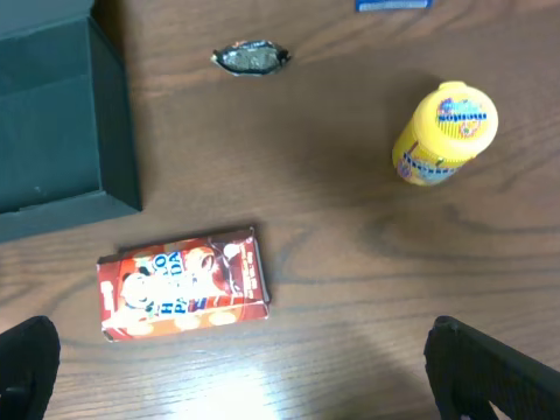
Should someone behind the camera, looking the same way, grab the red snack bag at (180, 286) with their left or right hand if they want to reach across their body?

Right.

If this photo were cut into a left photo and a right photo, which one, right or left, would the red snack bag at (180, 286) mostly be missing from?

Right.

